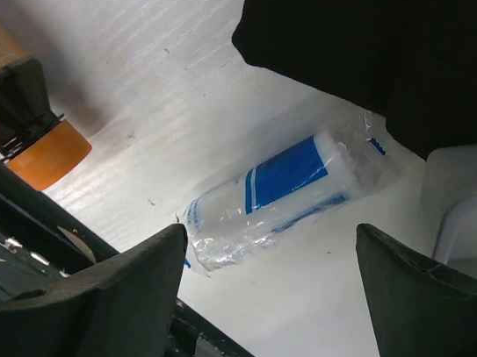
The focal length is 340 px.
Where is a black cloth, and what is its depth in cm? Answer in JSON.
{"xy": [451, 59], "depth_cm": 11.3}
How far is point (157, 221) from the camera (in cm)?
19.3
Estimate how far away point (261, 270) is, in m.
0.22
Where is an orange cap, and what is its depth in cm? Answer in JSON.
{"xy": [59, 151], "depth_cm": 13.3}
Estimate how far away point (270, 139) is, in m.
0.16
